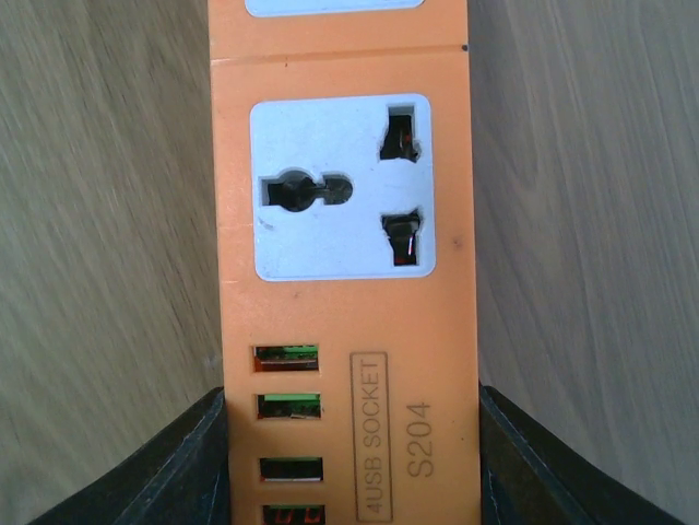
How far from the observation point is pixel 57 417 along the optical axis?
0.10 m

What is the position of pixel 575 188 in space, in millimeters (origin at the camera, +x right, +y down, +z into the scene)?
(78, -26, 148)

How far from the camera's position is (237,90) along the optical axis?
82 millimetres

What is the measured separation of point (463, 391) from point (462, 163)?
0.143ft

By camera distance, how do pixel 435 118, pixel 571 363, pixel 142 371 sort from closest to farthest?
1. pixel 435 118
2. pixel 142 371
3. pixel 571 363

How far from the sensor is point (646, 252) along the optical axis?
0.16 meters

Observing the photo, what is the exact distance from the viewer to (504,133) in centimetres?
13.8

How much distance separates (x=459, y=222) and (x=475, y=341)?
23 mm

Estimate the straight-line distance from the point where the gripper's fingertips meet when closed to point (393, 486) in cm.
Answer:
1.9

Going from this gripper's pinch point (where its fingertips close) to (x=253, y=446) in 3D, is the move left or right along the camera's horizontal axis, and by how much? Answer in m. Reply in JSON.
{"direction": "left", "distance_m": 0.019}

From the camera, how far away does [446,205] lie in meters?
0.08

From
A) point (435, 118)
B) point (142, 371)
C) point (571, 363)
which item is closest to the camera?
point (435, 118)

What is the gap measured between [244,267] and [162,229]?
0.04m

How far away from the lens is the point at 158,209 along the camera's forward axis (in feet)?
0.34

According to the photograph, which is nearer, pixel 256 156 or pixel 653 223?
pixel 256 156

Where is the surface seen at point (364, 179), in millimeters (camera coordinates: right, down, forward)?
(2, -16, 82)

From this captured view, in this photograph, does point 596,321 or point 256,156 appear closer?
point 256,156

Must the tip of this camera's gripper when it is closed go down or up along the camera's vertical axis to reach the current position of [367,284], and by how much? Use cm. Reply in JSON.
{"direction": "up", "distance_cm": 2.9}

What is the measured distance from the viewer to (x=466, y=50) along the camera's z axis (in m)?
0.08

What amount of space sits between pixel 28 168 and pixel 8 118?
1.2 centimetres

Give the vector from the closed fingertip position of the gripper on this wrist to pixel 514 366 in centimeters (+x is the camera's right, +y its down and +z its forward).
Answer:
(5.3, 0.1, 4.4)

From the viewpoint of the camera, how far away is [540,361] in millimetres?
143

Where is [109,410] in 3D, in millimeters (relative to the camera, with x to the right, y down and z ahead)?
(-58, 35, 101)

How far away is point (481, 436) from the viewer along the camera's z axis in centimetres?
8.4

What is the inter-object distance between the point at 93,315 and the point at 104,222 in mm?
22

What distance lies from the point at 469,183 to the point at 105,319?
88mm

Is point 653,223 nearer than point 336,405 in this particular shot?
No
